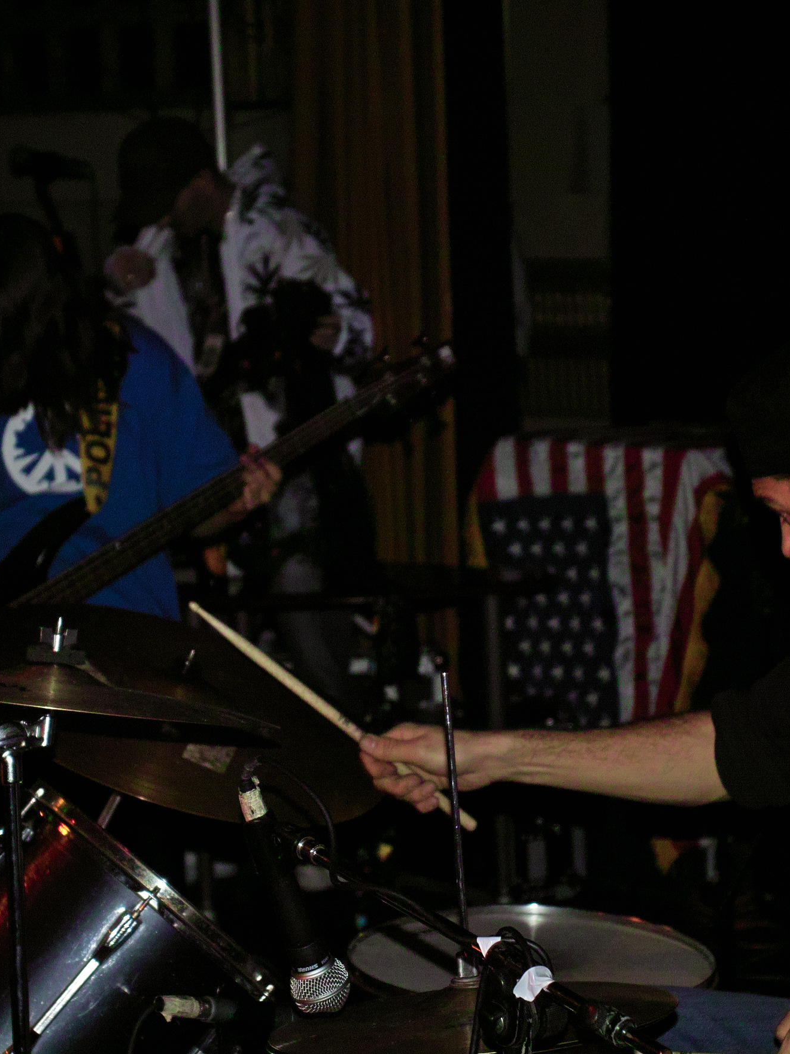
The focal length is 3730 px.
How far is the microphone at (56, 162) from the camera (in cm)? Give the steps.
Edges: (8, 159), (94, 176)
Physical size across the view ≈ 14.1 cm
Size in the image = √((94 - 8)² + (176 - 159)²) = 88 px
Distance from the camera = focal length · physical size / size in the image = 3730 · 14.1 / 88 = 597.6 cm
